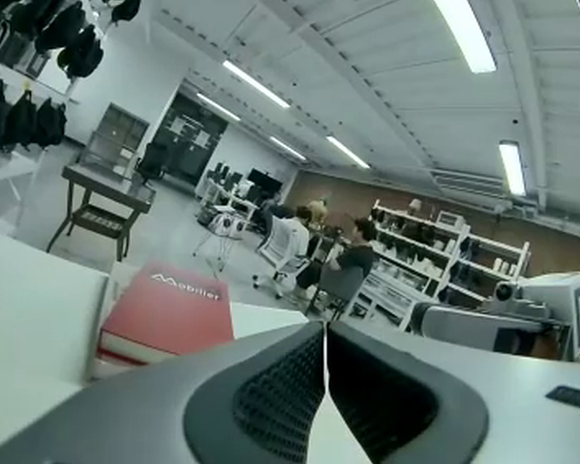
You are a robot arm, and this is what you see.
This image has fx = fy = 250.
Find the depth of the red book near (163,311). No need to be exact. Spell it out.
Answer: Thirty-four centimetres
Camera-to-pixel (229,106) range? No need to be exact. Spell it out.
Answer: Four hundred twenty-six centimetres
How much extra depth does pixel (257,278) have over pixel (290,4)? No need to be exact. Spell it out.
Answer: One hundred sixteen centimetres
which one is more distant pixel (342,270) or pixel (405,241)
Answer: Pixel (405,241)
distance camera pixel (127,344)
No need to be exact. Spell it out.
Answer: Twenty-six centimetres
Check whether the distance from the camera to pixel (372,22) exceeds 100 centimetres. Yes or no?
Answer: Yes
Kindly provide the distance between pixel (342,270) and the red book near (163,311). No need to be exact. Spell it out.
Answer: Two hundred twenty-two centimetres
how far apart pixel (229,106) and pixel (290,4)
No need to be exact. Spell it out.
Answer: Two hundred sixty-one centimetres
